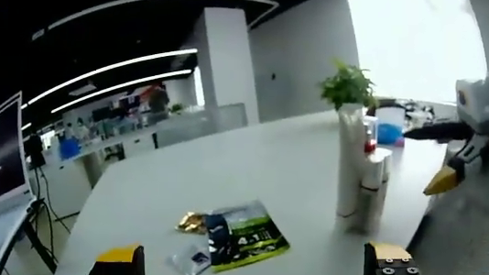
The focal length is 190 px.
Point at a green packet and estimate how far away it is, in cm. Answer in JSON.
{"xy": [244, 236], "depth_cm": 29.5}
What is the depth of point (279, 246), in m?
0.263
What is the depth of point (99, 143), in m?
2.179
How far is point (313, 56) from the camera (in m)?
2.359
